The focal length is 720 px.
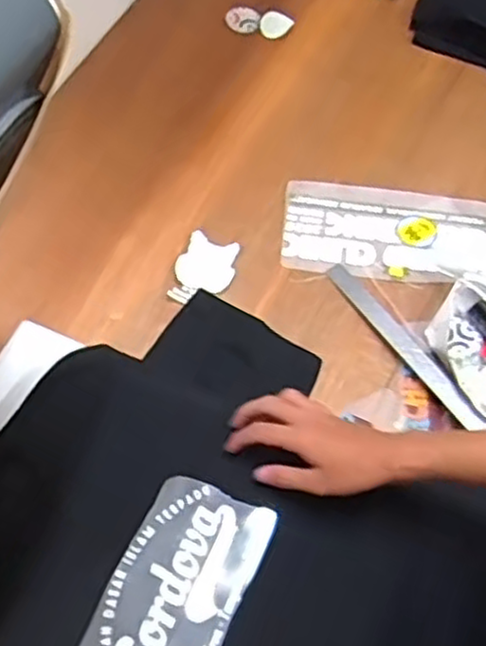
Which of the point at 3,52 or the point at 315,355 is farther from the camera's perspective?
the point at 315,355

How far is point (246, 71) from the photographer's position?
44.74 inches

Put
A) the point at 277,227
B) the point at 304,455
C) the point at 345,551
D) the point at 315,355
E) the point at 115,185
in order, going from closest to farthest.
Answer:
the point at 304,455
the point at 345,551
the point at 315,355
the point at 277,227
the point at 115,185

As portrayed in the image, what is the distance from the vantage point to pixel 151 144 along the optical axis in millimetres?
1073

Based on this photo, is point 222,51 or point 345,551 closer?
point 345,551

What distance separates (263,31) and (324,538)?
794 mm

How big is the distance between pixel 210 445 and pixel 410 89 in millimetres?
690

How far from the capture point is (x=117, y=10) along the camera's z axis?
1.342 meters

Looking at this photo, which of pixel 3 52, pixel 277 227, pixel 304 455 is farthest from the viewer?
pixel 277 227

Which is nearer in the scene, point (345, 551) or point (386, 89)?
point (345, 551)

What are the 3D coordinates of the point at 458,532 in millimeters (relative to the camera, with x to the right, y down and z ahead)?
(222, 216, 724)

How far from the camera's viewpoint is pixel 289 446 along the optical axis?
63.7 centimetres

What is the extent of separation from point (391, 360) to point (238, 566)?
1.088ft

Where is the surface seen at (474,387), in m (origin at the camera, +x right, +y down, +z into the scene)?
(0.273, 0.076, 0.833)

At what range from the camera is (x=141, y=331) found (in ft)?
2.877

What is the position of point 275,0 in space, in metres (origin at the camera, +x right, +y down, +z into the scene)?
(0.058, -0.561, 1.262)

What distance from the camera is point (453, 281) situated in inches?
35.60

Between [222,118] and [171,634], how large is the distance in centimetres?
77.3

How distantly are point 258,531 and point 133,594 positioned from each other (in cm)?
12.2

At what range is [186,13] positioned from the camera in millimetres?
1141

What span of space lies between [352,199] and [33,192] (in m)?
0.448

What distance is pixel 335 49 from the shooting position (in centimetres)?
115.1

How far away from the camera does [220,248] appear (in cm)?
92.6
